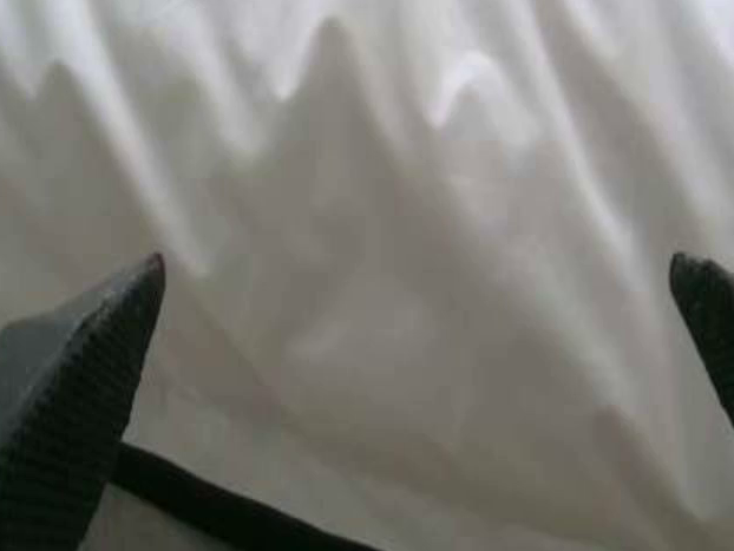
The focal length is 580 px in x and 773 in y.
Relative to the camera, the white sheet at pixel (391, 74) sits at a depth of 8 in.
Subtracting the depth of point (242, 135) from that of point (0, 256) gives 2 in.
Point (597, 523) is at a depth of 9 in.
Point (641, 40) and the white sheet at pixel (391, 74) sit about 3 in from each other.
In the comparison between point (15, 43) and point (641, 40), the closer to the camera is point (641, 40).
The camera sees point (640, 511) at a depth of 9 in.
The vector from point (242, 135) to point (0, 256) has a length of 6 in.
